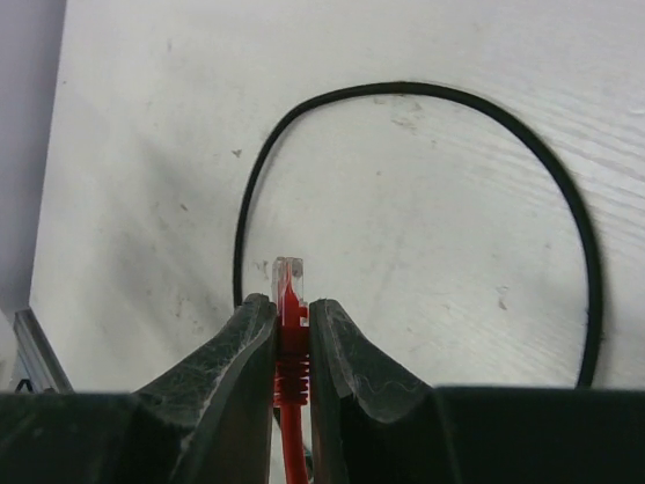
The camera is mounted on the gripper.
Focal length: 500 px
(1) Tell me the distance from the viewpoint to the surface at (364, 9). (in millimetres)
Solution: 308 millimetres
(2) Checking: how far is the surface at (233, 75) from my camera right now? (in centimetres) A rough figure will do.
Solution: 40 centimetres
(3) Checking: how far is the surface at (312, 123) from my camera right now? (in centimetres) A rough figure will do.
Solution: 34 centimetres
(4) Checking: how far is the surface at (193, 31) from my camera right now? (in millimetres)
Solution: 440 millimetres
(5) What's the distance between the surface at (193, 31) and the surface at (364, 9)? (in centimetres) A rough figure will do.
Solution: 20 centimetres
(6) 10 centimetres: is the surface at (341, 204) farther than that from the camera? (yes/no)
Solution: yes
